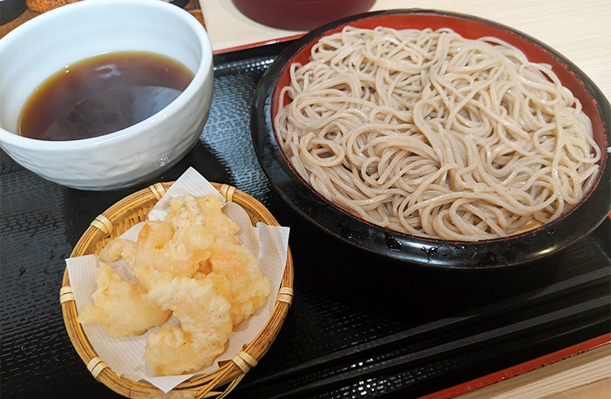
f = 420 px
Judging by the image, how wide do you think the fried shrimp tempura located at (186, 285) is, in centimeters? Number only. 9.3
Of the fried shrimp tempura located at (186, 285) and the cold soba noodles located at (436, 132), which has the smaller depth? fried shrimp tempura
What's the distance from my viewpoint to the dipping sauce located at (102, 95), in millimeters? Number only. 274
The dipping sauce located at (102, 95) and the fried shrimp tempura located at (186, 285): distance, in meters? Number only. 0.153
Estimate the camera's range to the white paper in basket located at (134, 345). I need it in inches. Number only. 8.7
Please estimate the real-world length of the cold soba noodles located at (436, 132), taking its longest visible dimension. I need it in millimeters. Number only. 217
